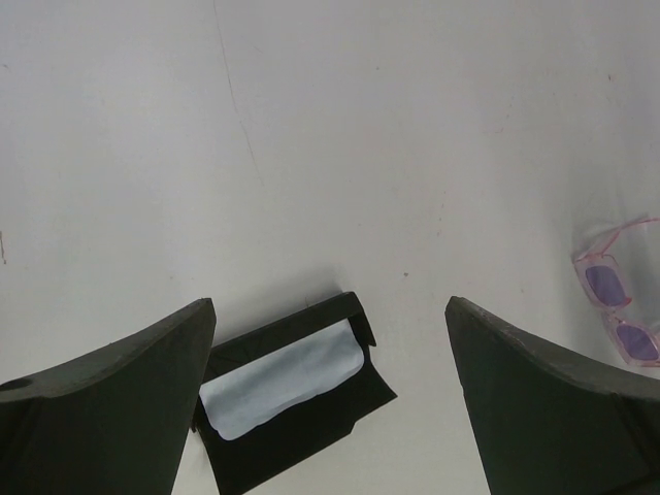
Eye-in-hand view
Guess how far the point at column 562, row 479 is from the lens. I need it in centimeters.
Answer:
7.6 centimeters, roughly.
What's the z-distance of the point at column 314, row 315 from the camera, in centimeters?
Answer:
It's 34.3 centimeters away.
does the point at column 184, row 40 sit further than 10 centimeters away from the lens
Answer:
Yes.
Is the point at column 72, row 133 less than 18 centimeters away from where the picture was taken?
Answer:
No.
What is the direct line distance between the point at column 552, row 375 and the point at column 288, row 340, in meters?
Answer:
I get 0.267 meters.
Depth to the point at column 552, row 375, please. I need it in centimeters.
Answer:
Roughly 7.8 centimeters.
